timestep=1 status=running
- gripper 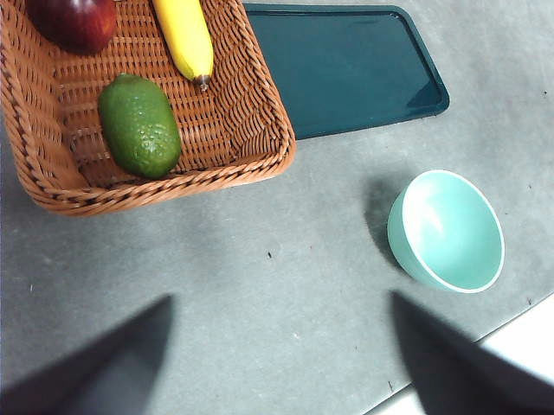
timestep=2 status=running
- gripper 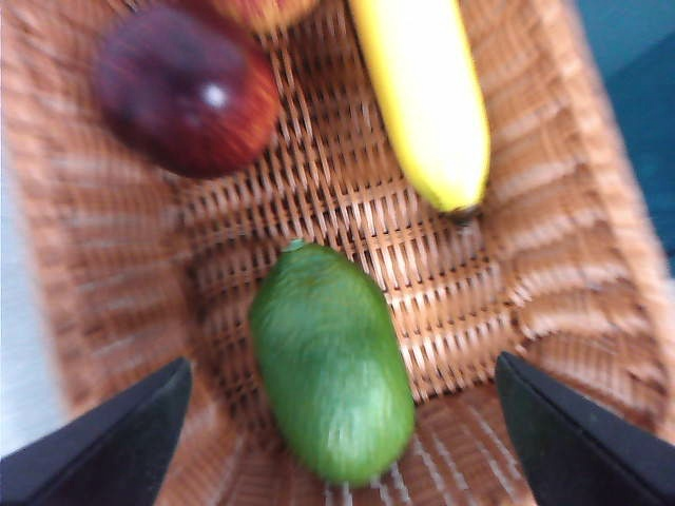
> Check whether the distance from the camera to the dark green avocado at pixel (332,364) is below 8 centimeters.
no
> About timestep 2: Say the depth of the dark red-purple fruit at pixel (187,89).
16.0 centimeters
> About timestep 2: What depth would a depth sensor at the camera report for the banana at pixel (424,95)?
18.4 centimeters
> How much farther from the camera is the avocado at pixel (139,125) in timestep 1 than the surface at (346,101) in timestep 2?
5.4 centimeters
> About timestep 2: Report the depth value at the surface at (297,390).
15.9 centimeters
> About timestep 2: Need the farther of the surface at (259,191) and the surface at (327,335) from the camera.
the surface at (259,191)
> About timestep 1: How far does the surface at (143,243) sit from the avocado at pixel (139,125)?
9.4 centimeters
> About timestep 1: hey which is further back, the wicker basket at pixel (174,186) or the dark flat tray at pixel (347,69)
the dark flat tray
